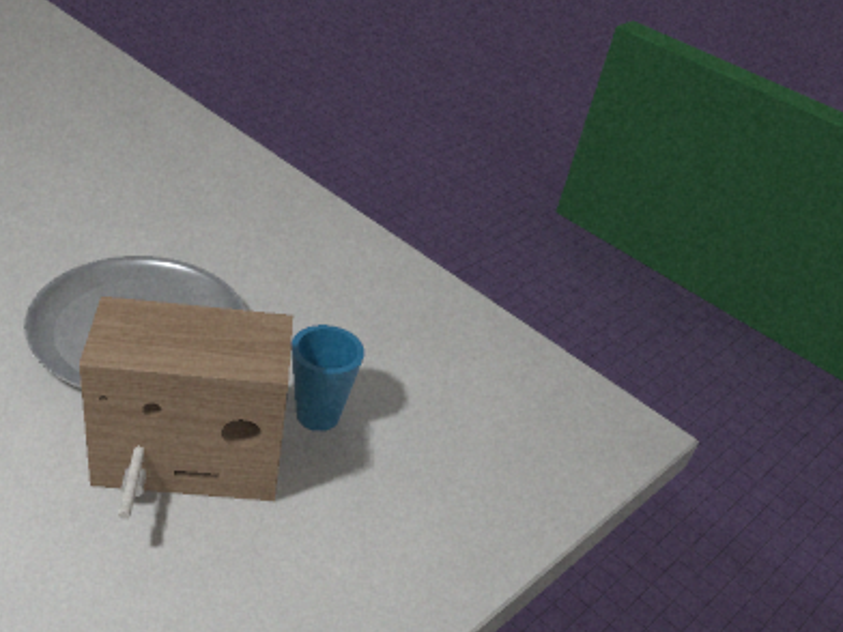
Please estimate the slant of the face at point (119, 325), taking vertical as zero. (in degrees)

90

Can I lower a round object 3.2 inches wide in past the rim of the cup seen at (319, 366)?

No

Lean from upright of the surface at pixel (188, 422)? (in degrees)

0

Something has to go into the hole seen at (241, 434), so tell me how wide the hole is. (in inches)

0.9

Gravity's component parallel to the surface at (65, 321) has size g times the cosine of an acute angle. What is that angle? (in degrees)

88

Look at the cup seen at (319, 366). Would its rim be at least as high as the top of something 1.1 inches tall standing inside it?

Yes

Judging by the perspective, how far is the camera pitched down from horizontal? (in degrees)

37

